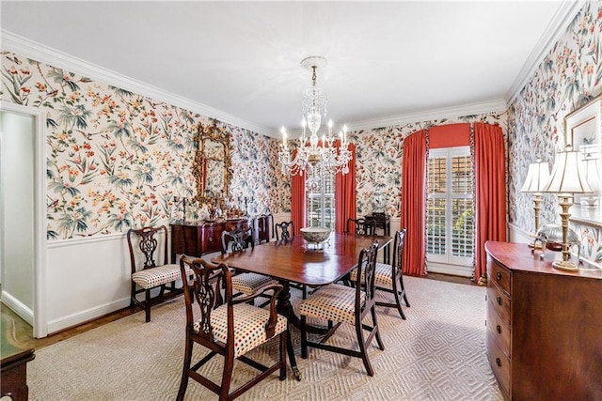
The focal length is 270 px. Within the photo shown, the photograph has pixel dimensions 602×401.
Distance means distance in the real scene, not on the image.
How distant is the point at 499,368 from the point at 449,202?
2967 millimetres

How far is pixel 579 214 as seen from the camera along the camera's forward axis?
188 cm

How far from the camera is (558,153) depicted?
158cm

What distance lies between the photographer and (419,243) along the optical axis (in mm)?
4453

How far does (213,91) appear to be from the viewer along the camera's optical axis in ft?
11.5

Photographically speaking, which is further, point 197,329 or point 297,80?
point 297,80

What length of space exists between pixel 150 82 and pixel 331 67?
213cm

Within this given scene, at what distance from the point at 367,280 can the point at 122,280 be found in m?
2.79

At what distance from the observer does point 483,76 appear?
3100 mm

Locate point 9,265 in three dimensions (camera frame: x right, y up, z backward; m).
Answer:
(-3.53, -0.79, -3.33)

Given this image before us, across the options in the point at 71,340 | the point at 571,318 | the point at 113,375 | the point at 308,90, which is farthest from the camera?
the point at 308,90

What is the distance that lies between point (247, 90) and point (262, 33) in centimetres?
127

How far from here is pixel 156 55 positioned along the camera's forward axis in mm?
2615

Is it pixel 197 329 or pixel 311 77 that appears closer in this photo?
pixel 197 329

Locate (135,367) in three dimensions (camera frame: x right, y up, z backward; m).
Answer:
(-1.26, -1.27, -2.09)

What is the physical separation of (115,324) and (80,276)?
24.2 inches

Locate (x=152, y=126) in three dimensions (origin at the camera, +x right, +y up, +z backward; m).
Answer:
(-1.86, 0.93, -3.44)

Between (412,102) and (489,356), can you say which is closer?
(489,356)

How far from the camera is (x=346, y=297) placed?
221cm

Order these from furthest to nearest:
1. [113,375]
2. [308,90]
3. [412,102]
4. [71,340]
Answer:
[412,102], [308,90], [71,340], [113,375]

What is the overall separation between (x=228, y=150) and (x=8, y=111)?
2.52 m

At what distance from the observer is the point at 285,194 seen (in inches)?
233

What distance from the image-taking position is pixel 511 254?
1913mm
